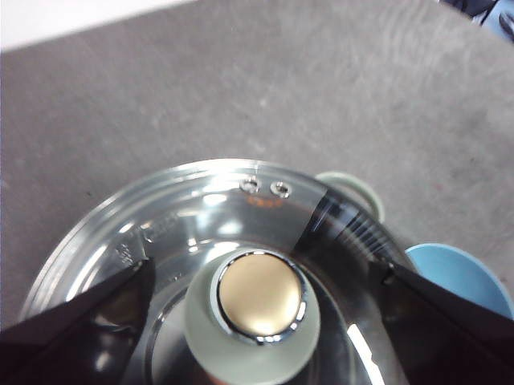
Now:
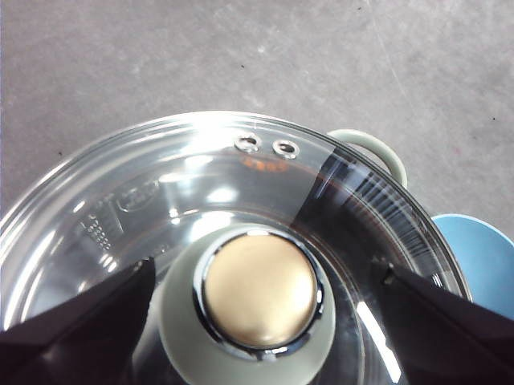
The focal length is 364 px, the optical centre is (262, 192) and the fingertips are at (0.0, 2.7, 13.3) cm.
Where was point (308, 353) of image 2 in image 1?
[297, 344]
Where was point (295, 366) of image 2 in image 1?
[287, 354]
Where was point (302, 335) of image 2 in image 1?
[290, 328]
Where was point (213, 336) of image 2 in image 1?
[224, 327]
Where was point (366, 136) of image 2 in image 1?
[350, 178]
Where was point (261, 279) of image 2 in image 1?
[260, 286]
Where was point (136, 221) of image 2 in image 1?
[157, 250]
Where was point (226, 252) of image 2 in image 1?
[236, 265]
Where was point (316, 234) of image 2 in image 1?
[313, 262]
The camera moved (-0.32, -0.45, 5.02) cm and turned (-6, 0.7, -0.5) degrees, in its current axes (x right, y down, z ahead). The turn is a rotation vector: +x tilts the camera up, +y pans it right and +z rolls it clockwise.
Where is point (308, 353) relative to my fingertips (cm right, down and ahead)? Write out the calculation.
Same point in image 1: (297, 344)
Lens distortion: small
Without the rotation = (297, 344) rotated by (6, -0.7, 0.5) degrees = (290, 301)
Parallax in y = 301 − 353 = -52 px
Pixels from centre = 301 − 192 = 109 px
Depth = (focal length × move down − pixels from centre × move ahead) ÷ parallax = (364 × (-0.45) − 109 × 5.02) ÷ (-52) = (-163.8 − 547.18) ÷ (-52) = -710.98 ÷ (-52) = 13.7 cm
Right of the camera = (x − centre x) × depth ÷ focal length = (308 − 262) × 13.7 ÷ 364 = 1.7 cm
Down from the camera = (y − centre y) × depth ÷ focal length = (353 − 192) × 13.7 ÷ 364 = 6.1 cm
Offset = (right, down, depth) − fingertips = (1.7, 6.1, 13.7) − (0.0, 2.7, 13.3) = (1.7, 3.4, 0.4) cm
Between the fingers? no
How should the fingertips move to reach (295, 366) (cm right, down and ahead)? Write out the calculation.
Same point in image 1: (287, 354)
Lens distortion: small
Without the rotation = (287, 354) rotated by (6, -0.7, 0.5) degrees = (280, 310)
Parallax in y = 310 − 366 = -56 px
Pixels from centre = 310 − 192 = 118 px
Depth = (focal length × move down − pixels from centre × move ahead) ÷ parallax = (364 × (-0.45) − 118 × 5.02) ÷ (-56) = (-163.8 − 592.36) ÷ (-56) = -756.16 ÷ (-56) = 13.5 cm
Right of the camera = (x − centre x) × depth ÷ focal length = (295 − 262) × 13.5 ÷ 364 = 1.2 cm
Down from the camera = (y − centre y) × depth ÷ focal length = (366 − 192) × 13.5 ÷ 364 = 6.5 cm
Offset = (right, down, depth) − fingertips = (1.2, 6.5, 13.5) − (0.0, 2.7, 13.3) = (1.2, 3.8, 0.2) cm
Between the fingers? no
